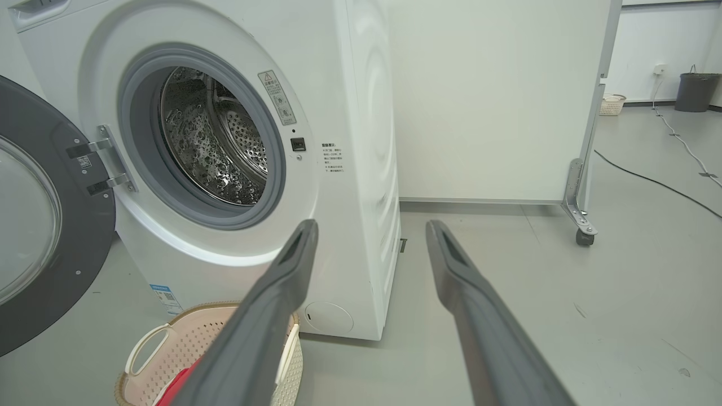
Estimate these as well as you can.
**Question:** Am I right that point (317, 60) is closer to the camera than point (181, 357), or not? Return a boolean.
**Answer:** True

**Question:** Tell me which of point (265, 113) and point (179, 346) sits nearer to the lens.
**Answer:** That would be point (265, 113).

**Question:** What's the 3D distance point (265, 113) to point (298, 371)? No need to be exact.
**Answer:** 18 inches

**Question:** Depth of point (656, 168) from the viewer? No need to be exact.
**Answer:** The camera is 43 inches from point (656, 168).

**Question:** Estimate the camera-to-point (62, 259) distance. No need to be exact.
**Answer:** 17 inches, roughly.

